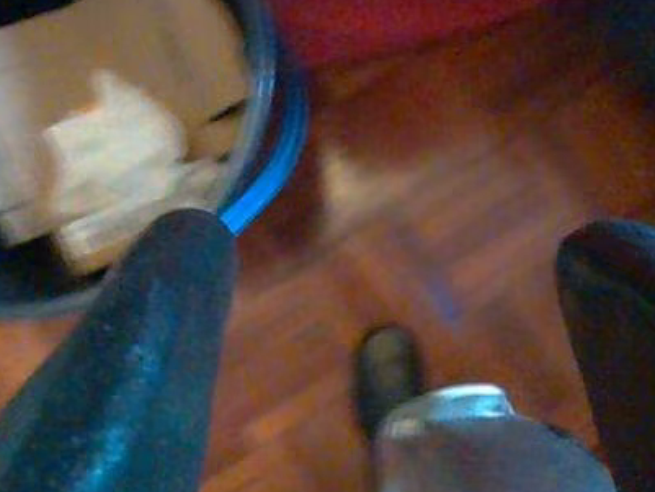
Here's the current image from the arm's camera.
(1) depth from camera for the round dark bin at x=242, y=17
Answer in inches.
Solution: approximately 15.8 inches
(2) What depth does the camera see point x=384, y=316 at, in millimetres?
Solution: approximately 637 millimetres
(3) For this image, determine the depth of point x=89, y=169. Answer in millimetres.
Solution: approximately 486 millimetres
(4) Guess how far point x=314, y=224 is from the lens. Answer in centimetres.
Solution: approximately 63.7 centimetres
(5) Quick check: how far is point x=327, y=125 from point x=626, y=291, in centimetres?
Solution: approximately 57.5 centimetres
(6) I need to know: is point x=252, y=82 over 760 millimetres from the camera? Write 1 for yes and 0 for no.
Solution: 0
